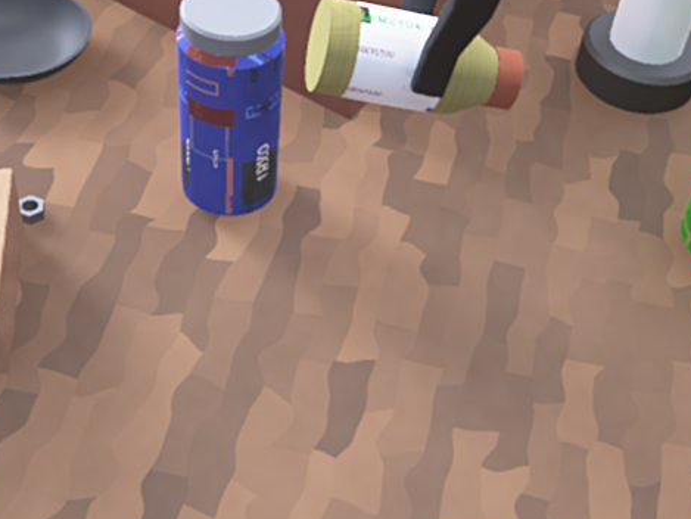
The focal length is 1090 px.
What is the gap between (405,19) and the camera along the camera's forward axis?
51.5 cm

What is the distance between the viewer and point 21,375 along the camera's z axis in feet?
2.020

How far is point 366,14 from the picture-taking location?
1.670ft

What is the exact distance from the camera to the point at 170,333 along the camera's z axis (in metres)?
0.644

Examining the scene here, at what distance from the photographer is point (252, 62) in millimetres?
623

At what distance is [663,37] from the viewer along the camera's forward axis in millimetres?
795

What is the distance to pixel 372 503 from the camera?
1.898ft

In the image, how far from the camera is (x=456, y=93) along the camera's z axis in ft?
1.711

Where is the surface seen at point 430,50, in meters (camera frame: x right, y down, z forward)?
(0.039, -0.095, 0.492)

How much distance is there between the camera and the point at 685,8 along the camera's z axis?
2.553 ft
